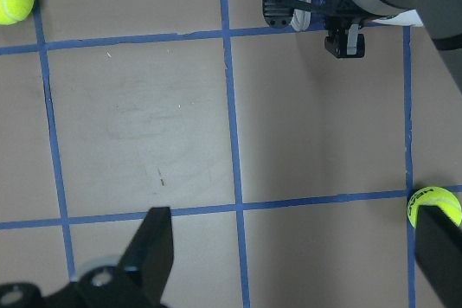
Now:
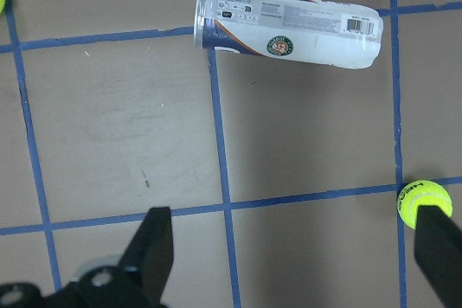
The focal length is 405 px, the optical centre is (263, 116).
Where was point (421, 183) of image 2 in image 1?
[432, 189]
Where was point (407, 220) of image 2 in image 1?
hidden
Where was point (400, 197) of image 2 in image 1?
[410, 203]
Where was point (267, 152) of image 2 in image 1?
[280, 155]
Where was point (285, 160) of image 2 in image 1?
[297, 163]
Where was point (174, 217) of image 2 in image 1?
[183, 216]
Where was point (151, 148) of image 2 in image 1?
[167, 147]
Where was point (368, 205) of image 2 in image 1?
[378, 210]
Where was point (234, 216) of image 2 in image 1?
[245, 217]
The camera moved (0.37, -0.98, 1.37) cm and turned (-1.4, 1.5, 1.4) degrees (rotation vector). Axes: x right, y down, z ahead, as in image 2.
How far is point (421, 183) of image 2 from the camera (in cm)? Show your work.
In image 1: (432, 189)
Lens distortion: small
Corrected for the turn = (432, 189) rotated by (1.4, -1.5, -1.4) degrees = (421, 174)
Disparity in y = 174 - 183 = -9 px, too small to triangulate
Depth ≈ 52.2 cm
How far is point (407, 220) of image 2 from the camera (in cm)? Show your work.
In image 1: hidden, so can't triangulate
Depth ≈ 52.2 cm
